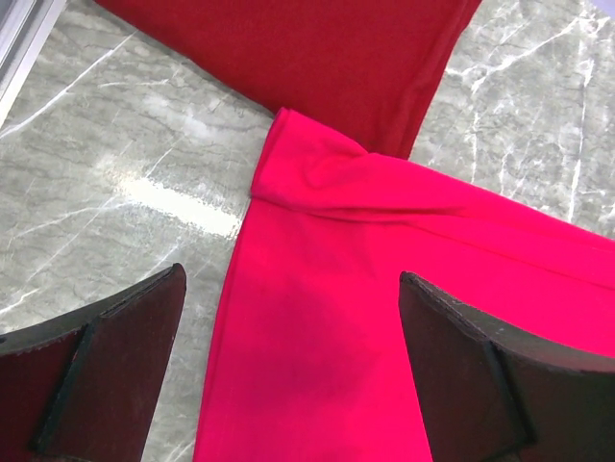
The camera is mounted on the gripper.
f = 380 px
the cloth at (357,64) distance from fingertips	20.7 centimeters
